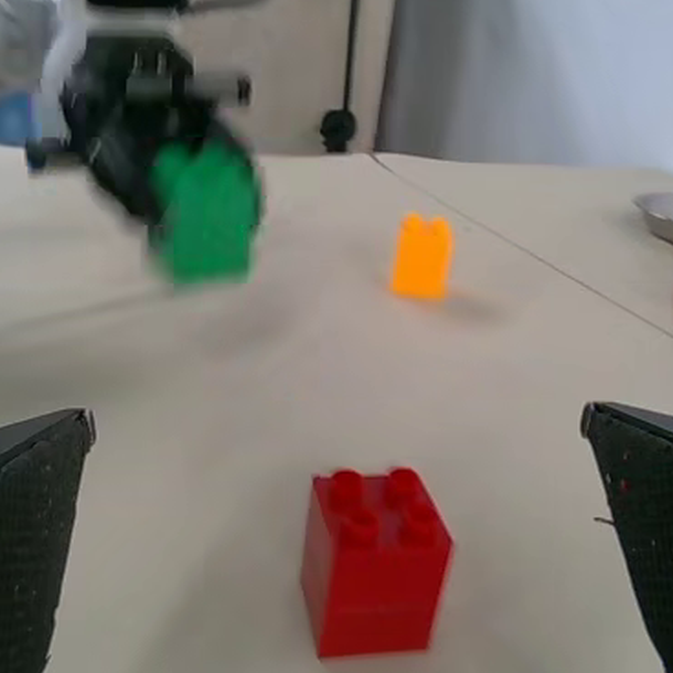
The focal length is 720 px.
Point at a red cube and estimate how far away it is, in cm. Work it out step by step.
Location: (373, 560)
Edge pixels: (377, 474), (377, 653)
Span in the image = 653 − 474 = 179 px
Real span ≈ 4.8 cm
Distance from the camera = focal length × real span ÷ span in the image = 720 × 4.8 ÷ 179 = 19.3 cm
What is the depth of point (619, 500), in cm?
9.5
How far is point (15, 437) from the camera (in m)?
0.083
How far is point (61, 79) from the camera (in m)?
0.303
